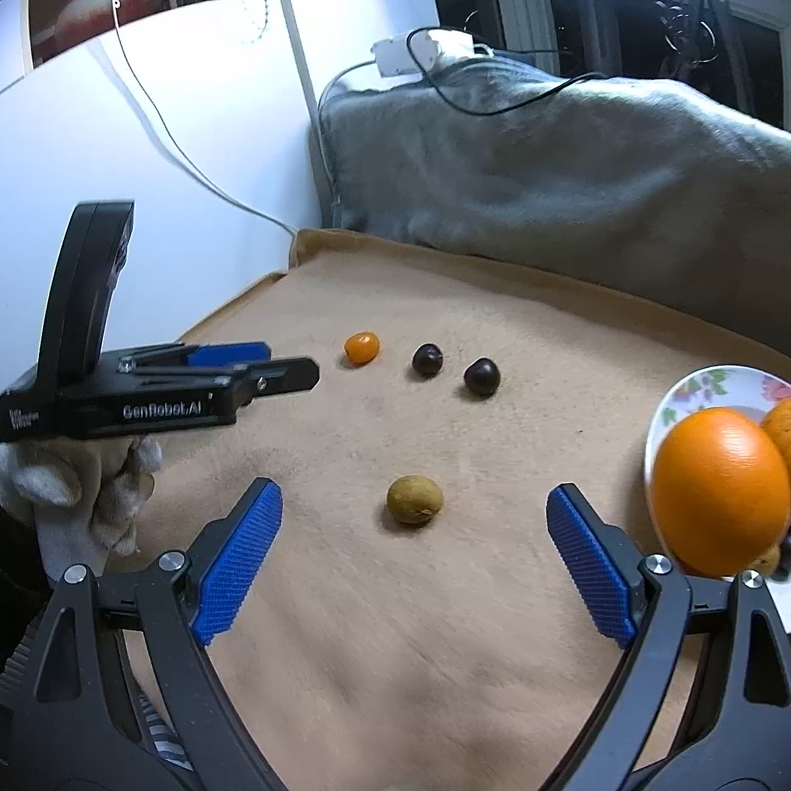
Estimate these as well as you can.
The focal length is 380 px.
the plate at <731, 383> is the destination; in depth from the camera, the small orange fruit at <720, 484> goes farther
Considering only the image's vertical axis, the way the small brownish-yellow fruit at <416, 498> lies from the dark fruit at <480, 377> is down.
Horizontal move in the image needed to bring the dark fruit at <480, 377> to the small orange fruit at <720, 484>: right.
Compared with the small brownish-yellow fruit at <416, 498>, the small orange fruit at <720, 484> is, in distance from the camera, closer.
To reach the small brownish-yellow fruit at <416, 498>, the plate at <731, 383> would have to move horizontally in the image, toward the left.
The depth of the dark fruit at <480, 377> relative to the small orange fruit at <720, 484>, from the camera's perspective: farther.
